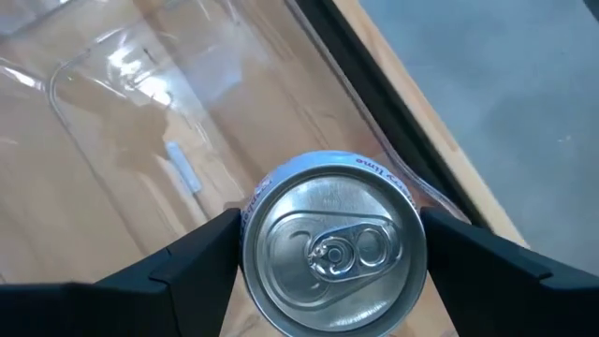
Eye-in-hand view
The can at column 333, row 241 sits 1.8 cm from the gripper's fingertips.
